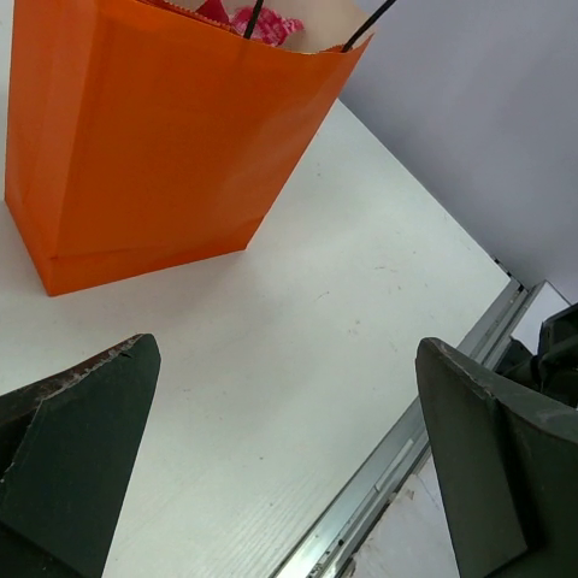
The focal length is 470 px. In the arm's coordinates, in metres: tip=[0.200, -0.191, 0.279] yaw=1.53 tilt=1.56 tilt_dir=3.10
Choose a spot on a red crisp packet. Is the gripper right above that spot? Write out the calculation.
Red crisp packet: pixel (275, 29)
Spot straight below the gripper: (123, 523)
Error right in the picture ≈ -0.003 m
Error up in the picture ≈ 0.308 m
Picture right, in the arm's axes = (cos(yaw), sin(yaw)) = (cos(1.53), sin(1.53)) = (0.041, 0.999)
Picture up, in the arm's axes = (-sin(yaw), cos(yaw)) = (-0.999, 0.041)
Move = error right × picture right + error up × picture up = -0.003 × (0.041, 0.999) + 0.308 × (-0.999, 0.041) = (-0.308, 0.010) m
Goal = tip + move = (0.200, -0.191) + (-0.308, 0.010) = (-0.108, -0.181) m
Length of the move = √((-0.308)² + 0.010²) = 0.308 m
Lined up (within 0.02 m)? 0.308 ≥ 0.02, so no
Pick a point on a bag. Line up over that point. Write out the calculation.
Bag: pixel (161, 127)
Spot straight below the gripper: (123, 523)
Error right in the picture ≈ -0.057 m (measured parallel to the ground, though from here the point appears right of the landing spot)
Error up in the picture ≈ 0.181 m
Picture right, in the arm's axes = (cos(yaw), sin(yaw)) = (cos(1.53), sin(1.53)) = (0.041, 0.999)
Picture up, in the arm's axes = (-sin(yaw), cos(yaw)) = (-0.999, 0.041)
Move = error right × picture right + error up × picture up = -0.057 × (0.041, 0.999) + 0.181 × (-0.999, 0.041) = (-0.183, -0.050) m
Goal = tip + move = (0.200, -0.191) + (-0.183, -0.050) = (0.017, -0.241) m
Length of the move = √((-0.183)² + (-0.050)²) = 0.190 m
Lined up to begin with (within 0.02 m)? 0.190 ≥ 0.02, so no
